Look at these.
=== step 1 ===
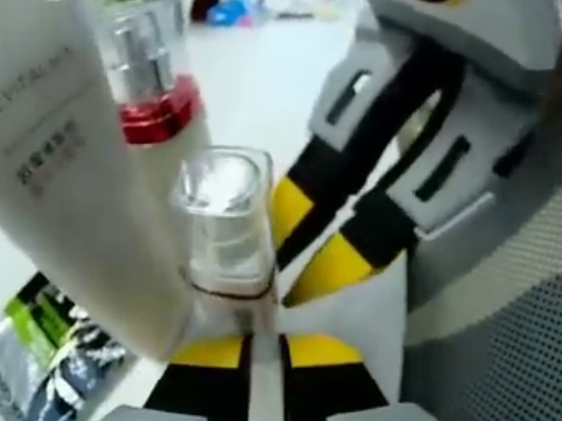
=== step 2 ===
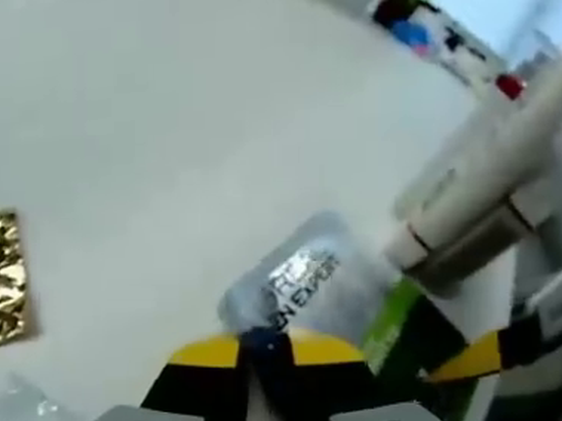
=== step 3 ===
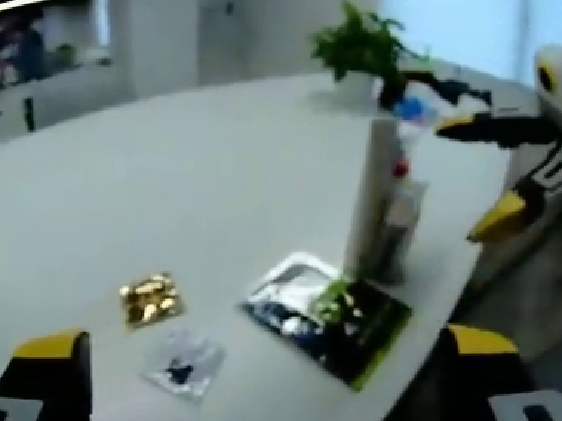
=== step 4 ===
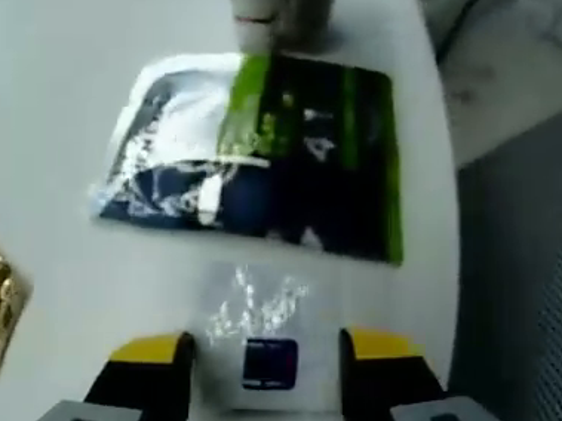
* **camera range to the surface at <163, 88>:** 6.7 inches.
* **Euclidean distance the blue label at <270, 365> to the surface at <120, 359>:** 2.5 inches.
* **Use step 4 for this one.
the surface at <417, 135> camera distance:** 6.6 inches.
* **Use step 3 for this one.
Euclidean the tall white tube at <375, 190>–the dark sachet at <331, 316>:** 5.2 inches.
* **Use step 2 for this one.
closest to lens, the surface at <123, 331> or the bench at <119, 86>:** The surface at <123, 331>.
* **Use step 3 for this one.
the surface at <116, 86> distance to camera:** 42.6 inches.
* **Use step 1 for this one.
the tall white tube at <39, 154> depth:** 2.2 inches.
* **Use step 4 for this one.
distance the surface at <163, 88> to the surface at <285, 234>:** 4.6 inches.
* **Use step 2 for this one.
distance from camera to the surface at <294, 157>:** 8.5 inches.
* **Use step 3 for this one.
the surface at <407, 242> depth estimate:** 13.0 inches.
